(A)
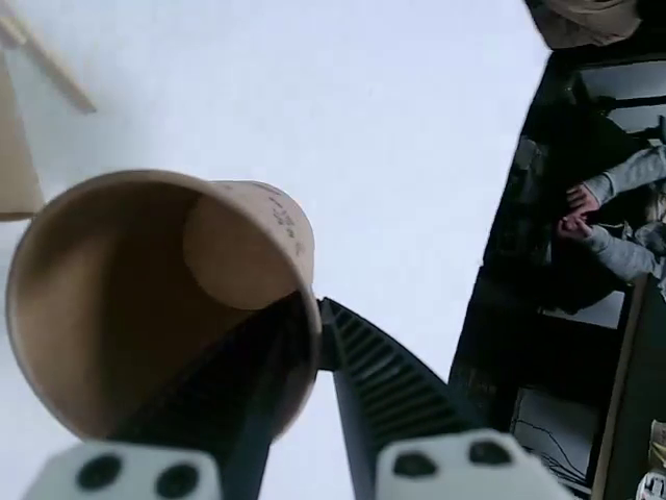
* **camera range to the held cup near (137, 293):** 16.0 centimetres
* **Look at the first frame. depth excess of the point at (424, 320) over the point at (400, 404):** 35.0 centimetres
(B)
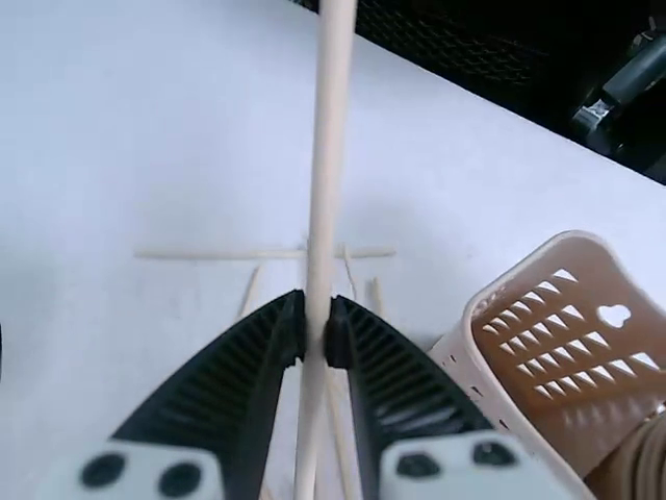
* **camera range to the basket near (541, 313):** 26.1 centimetres
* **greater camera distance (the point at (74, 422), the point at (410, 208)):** the point at (410, 208)
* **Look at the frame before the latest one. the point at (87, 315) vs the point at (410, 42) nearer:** the point at (87, 315)
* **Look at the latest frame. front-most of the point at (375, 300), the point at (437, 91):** the point at (375, 300)
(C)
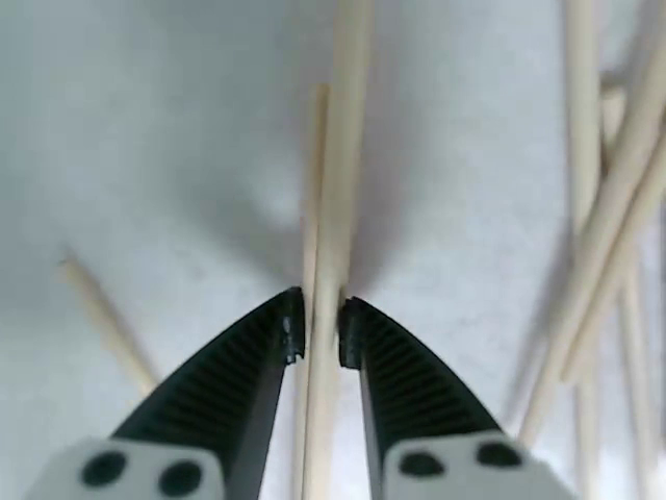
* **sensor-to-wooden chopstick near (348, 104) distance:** 10.9 centimetres
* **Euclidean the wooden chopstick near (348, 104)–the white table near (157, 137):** 4.6 centimetres
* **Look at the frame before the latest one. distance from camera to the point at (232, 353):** 10.7 centimetres
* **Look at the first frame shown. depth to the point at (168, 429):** 8.5 centimetres
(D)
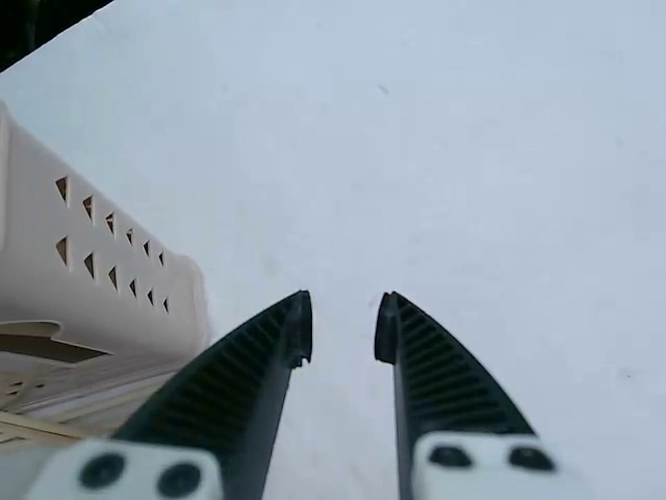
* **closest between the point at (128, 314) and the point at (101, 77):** the point at (128, 314)
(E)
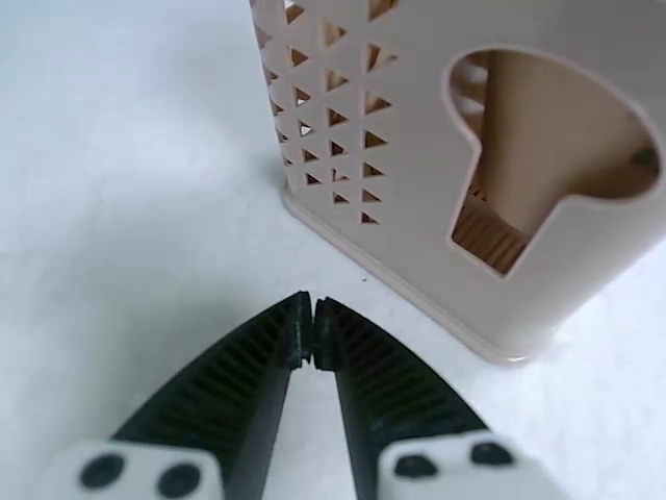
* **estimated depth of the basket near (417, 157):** 14.2 centimetres
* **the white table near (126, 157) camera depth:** 26.3 centimetres
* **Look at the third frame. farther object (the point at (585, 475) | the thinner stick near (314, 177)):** the point at (585, 475)
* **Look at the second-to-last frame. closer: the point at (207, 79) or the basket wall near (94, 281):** the basket wall near (94, 281)
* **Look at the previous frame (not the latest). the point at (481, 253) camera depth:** 28.3 centimetres
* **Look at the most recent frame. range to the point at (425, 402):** 9.2 centimetres
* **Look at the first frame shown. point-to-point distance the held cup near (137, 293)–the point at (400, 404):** 10.7 centimetres
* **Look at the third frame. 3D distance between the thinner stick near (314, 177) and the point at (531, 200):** 5.6 centimetres
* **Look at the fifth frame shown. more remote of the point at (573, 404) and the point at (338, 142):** the point at (573, 404)
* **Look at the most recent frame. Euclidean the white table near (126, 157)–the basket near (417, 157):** 19.0 centimetres
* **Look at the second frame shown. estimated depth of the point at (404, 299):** 35.3 centimetres
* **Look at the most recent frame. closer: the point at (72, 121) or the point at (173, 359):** the point at (173, 359)
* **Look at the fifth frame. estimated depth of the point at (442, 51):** 10.8 centimetres
